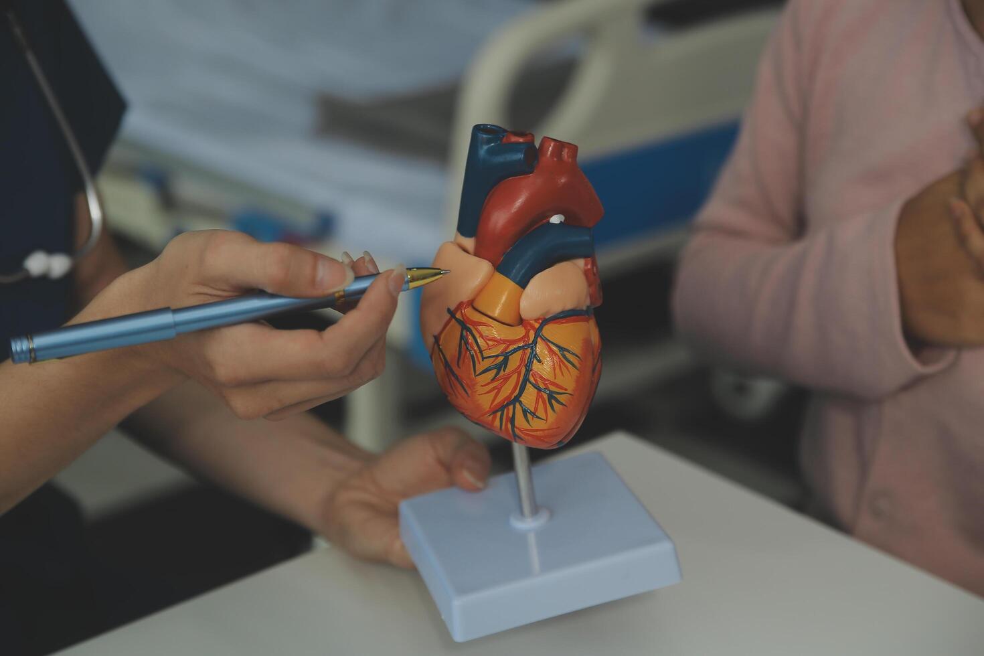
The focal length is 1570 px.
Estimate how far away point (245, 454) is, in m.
0.712
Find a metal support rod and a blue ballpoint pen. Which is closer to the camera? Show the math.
Metal support rod: pixel (525, 481), depth: about 59.8 cm
Blue ballpoint pen: pixel (184, 320), depth: about 52.7 cm
Depths: 52.7 < 59.8
Closer: blue ballpoint pen
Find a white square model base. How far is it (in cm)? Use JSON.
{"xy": [539, 555], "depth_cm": 58.4}
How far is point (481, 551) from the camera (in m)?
0.590
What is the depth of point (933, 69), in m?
0.717
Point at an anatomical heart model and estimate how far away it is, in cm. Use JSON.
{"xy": [517, 290], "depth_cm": 57.0}
